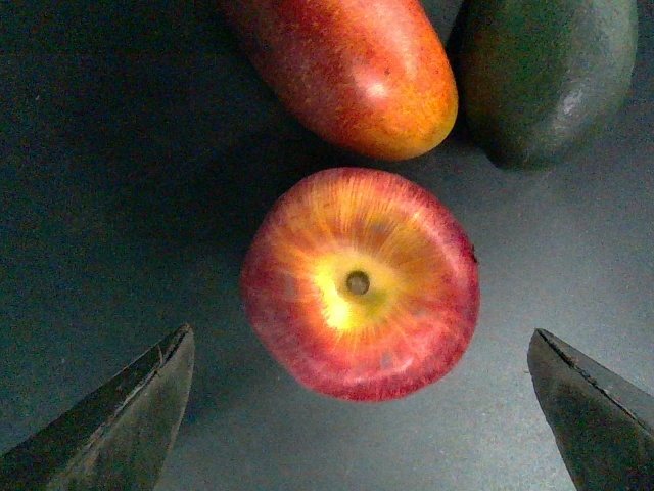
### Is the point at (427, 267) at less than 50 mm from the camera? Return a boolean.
false

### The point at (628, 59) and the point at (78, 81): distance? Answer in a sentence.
The distance is about 221 mm.

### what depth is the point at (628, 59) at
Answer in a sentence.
Its depth is about 131 mm.

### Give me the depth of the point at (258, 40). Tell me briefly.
Somewhere near 143 mm.

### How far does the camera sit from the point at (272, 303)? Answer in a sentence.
It's about 119 mm away.

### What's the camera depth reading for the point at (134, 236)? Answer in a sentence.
I'd say 188 mm.

